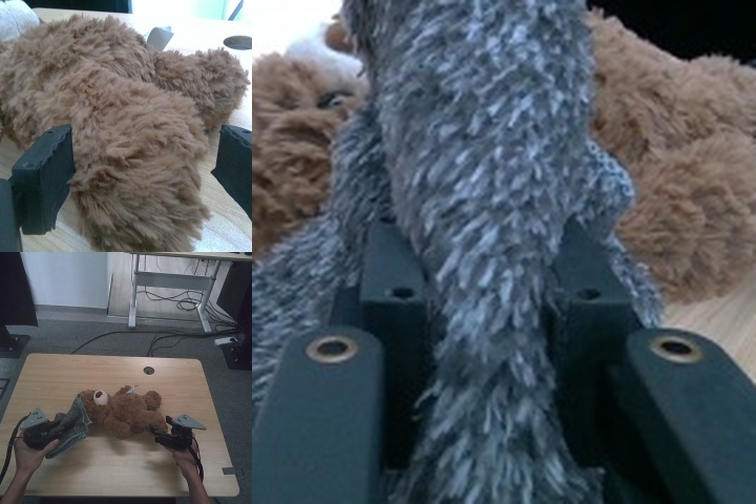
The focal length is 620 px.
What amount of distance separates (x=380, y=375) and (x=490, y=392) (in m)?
0.02

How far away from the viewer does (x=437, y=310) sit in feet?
0.29

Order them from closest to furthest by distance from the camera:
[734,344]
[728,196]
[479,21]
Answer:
[479,21]
[728,196]
[734,344]

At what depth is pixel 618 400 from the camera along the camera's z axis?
0.08 m

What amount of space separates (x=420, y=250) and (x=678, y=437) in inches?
1.80

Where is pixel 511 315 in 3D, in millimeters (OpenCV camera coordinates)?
(1, 9, 87)

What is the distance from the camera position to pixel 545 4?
105 mm

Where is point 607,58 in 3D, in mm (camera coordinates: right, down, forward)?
(44, -84, 275)

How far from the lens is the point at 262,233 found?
22.8 cm

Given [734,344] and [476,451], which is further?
[734,344]

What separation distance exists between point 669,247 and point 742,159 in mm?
47

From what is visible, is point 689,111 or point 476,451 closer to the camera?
point 476,451

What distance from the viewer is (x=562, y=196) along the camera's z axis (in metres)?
0.10

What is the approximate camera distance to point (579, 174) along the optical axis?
10.8 centimetres

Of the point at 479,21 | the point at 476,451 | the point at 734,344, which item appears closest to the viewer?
the point at 476,451

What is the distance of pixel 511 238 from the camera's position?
9.1 centimetres

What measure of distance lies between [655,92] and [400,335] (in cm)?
22.5

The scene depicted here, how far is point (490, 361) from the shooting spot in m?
0.08

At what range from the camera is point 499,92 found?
98mm

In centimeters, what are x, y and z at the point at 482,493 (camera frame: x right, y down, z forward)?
(-0.3, 3.0, 7.7)

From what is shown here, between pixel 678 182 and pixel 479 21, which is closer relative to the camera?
pixel 479 21

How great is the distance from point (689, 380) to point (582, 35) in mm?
65

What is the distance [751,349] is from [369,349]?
0.29 meters
